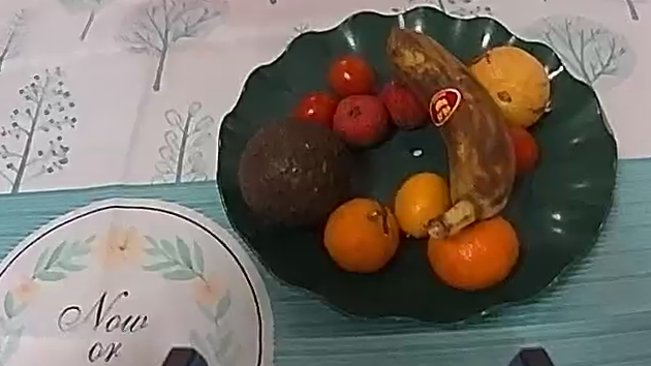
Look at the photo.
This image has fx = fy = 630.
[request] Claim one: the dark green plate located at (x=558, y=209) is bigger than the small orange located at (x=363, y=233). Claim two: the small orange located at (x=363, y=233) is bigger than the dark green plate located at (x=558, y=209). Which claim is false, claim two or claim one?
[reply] Claim two
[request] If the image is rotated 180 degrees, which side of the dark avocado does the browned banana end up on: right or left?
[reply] Left
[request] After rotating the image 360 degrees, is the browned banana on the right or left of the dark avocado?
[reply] Right
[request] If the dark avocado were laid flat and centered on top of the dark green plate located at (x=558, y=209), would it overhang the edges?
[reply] No
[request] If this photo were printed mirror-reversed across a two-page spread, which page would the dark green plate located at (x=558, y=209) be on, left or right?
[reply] Left
